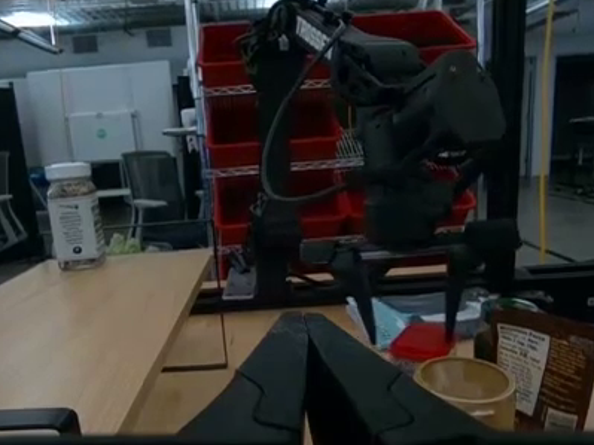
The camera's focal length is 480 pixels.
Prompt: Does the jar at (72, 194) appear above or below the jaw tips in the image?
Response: above

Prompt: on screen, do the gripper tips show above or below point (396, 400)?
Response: above

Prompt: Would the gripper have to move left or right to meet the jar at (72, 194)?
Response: left

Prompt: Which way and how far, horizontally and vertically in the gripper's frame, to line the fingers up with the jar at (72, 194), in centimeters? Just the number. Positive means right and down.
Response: -20.2, 5.1

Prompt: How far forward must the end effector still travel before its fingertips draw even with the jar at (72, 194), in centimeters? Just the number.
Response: 36.8

